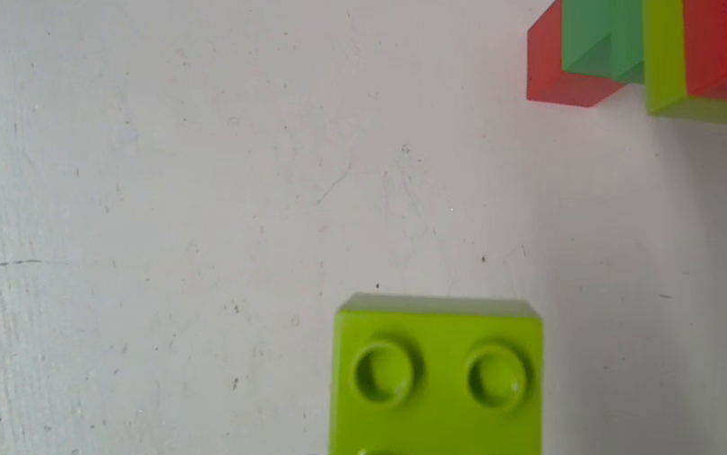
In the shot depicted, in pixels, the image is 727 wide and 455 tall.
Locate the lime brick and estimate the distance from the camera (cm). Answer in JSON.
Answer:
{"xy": [436, 392], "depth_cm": 9.0}

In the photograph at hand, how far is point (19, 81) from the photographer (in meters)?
0.24

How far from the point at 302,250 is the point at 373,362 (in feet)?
0.53

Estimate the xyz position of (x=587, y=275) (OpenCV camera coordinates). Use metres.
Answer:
(0.100, 0.019, 0.262)

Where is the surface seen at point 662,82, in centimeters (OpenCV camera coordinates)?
(8.5, -3.8, 15.9)

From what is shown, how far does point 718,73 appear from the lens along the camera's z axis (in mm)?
140

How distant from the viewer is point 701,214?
270mm

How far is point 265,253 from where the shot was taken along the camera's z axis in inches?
9.74

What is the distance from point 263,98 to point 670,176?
188mm

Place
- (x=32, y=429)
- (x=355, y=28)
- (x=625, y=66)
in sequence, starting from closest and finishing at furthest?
(x=625, y=66) → (x=32, y=429) → (x=355, y=28)

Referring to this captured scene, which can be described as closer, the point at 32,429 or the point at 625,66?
the point at 625,66

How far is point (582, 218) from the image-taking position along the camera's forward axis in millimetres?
263

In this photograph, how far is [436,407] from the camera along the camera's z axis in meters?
0.09

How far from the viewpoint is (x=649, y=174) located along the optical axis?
0.882 ft

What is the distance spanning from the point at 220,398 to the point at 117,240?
2.67 inches

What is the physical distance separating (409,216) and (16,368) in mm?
152

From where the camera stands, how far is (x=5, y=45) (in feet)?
0.80
